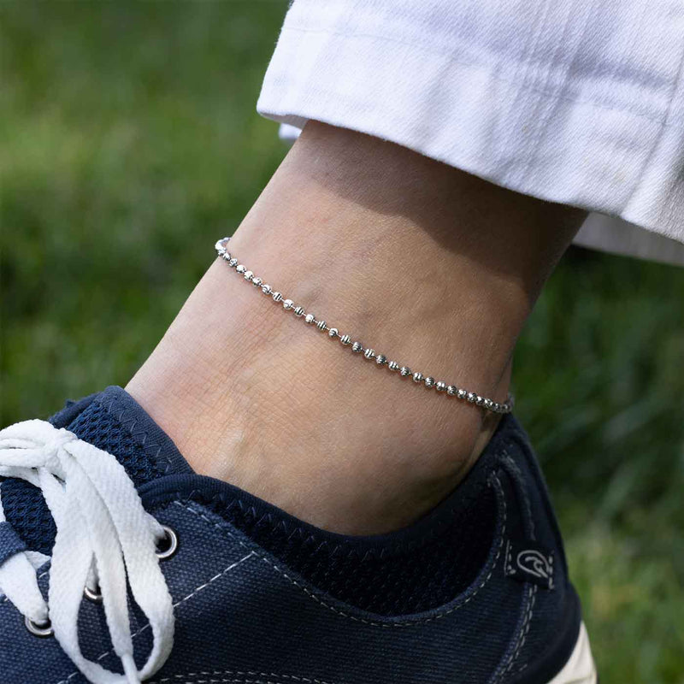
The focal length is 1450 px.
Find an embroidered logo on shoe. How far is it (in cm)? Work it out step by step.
Position in the image: (529, 563)
Opposite edges: (506, 545), (552, 580)
Apparent size = sqrt((552 - 506)^2 + (580 - 545)^2) = 58 px
Actual size ≈ 1.6 cm
Depth = focal length * actual size / apparent size = 1450 * 1.6 / 58 = 40.0 cm
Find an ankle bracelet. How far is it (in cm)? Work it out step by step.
Position in the image: (358, 345)
Opposite edges: (215, 245), (510, 412)
Apparent size = sqrt((510 - 215)^2 + (412 - 245)^2) = 339 px
Actual size ≈ 8.1 cm
Depth = focal length * actual size / apparent size = 1450 * 8.1 / 339 = 34.6 cm
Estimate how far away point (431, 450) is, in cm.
34.8
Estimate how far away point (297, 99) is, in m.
0.325
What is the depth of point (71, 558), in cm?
33.3
